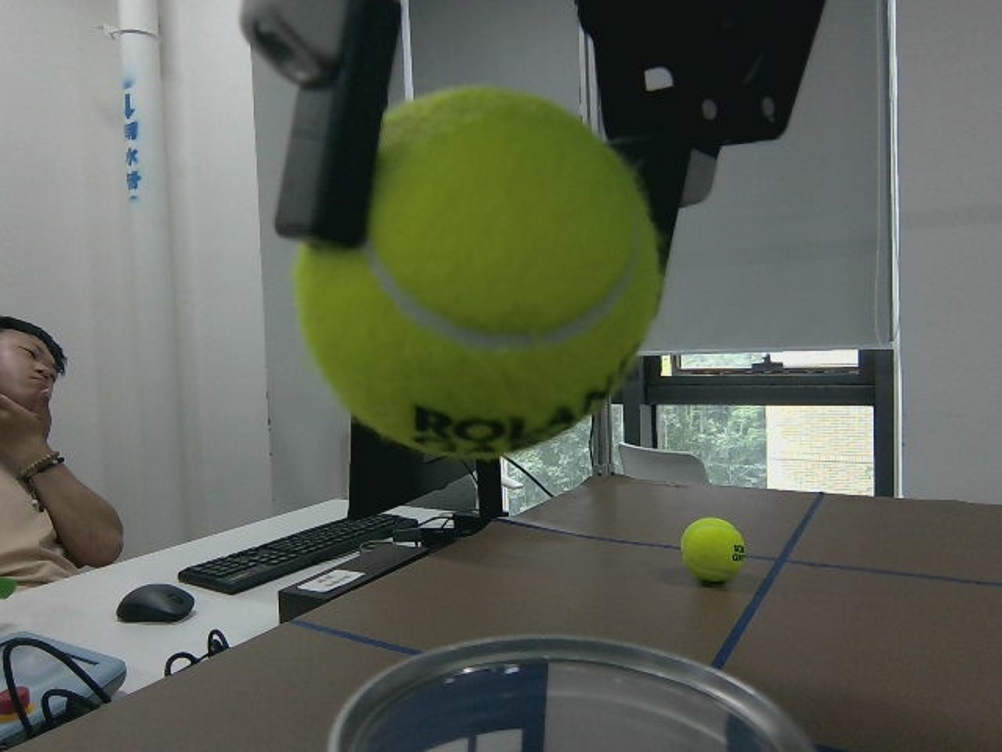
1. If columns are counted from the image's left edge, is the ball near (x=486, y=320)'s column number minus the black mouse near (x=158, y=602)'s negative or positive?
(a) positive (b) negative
a
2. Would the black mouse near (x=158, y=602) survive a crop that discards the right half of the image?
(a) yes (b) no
a
